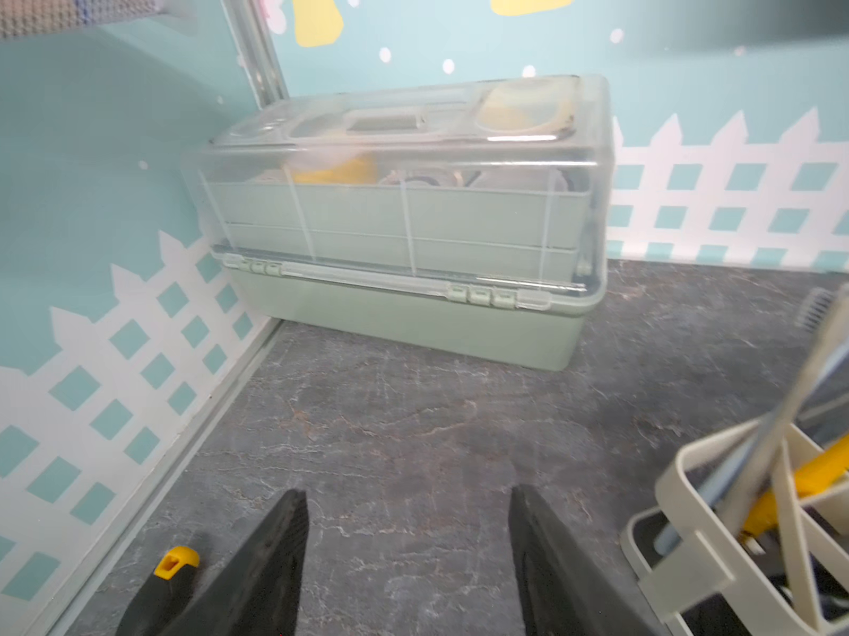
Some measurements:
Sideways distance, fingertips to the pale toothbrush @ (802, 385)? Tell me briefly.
I'd say 187 mm to the right.
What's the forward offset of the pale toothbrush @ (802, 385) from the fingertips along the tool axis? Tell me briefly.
72 mm.
